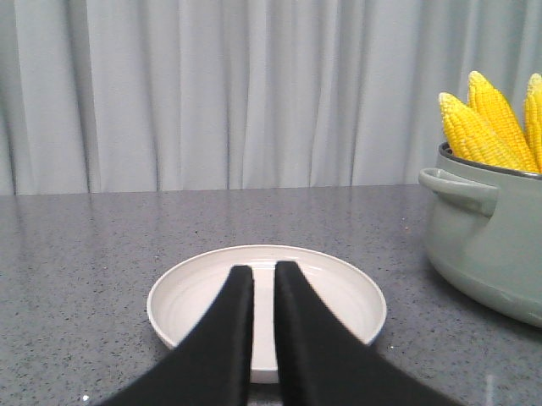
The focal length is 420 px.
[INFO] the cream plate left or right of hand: left
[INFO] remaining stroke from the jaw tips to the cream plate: 21.6 cm
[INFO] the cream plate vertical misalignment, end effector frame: 16.3 cm down
